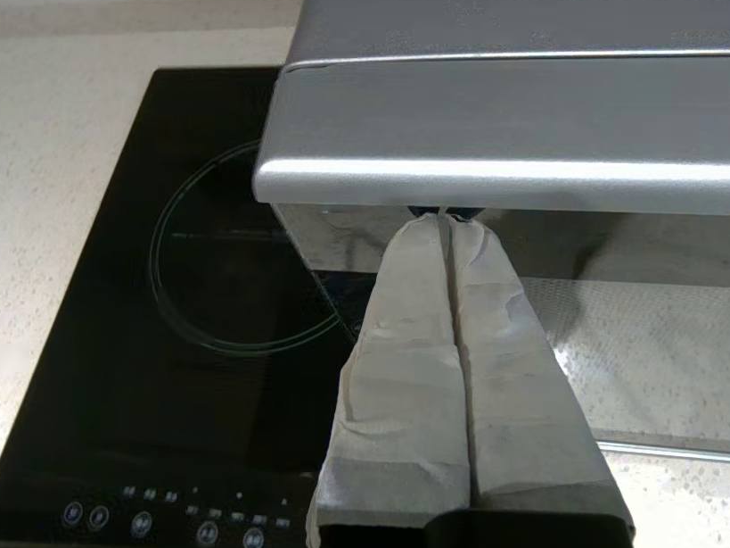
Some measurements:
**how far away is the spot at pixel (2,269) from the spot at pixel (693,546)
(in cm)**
approx. 52.2 centimetres

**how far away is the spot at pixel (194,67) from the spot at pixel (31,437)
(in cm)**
approx. 33.4 centimetres

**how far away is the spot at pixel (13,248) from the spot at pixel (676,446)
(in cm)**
approx. 50.9 centimetres

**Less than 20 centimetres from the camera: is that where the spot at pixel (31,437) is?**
no

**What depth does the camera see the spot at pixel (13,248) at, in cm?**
approx. 48.1 centimetres

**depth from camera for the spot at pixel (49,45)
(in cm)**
approx. 58.5 centimetres

